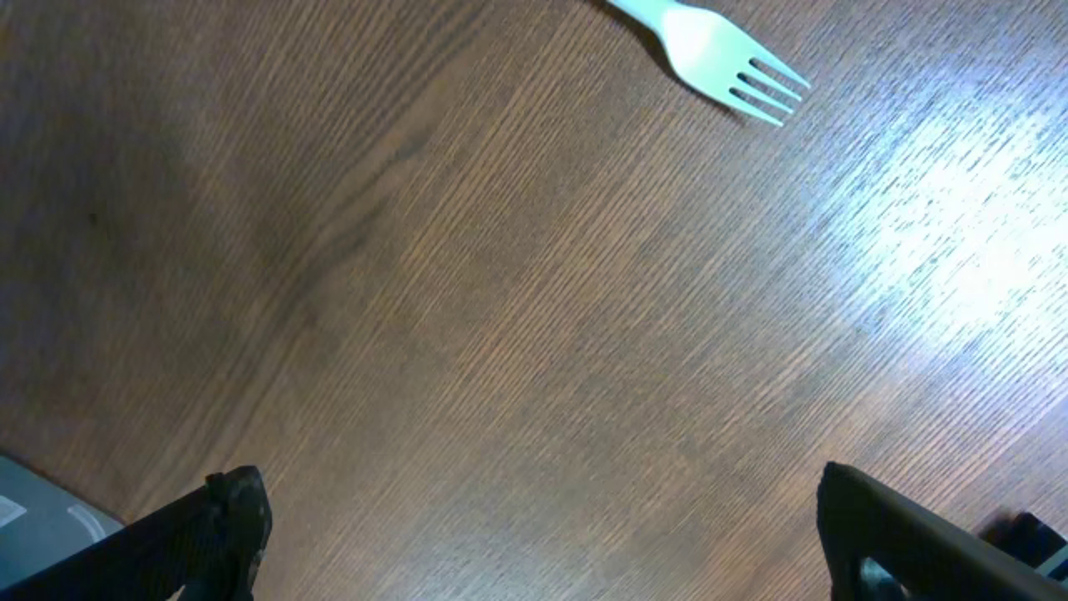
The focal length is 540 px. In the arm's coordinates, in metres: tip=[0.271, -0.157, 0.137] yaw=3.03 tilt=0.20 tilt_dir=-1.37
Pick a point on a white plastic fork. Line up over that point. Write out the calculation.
White plastic fork: at (713, 52)
Going straight down, the gripper lands at: (552, 299)
Error right in the picture ≈ 0.060 m
Error up in the picture ≈ 0.098 m
Picture right, in the arm's axes = (cos(yaw), sin(yaw)) = (cos(3.03), sin(3.03)) = (-0.994, 0.111)
Picture up, in the arm's axes = (-sin(yaw), cos(yaw)) = (-0.111, -0.994)
Move = error right × picture right + error up × picture up = 0.060 × (-0.994, 0.111) + 0.098 × (-0.111, -0.994) = (-0.071, -0.091) m
Goal = tip + move = (0.271, -0.157) + (-0.071, -0.091) = (0.200, -0.248) m
Length of the move = √((-0.071)² + (-0.091)²) = 0.115 m
Already lined up (within 0.02 m)? 0.115 ≥ 0.02, so no
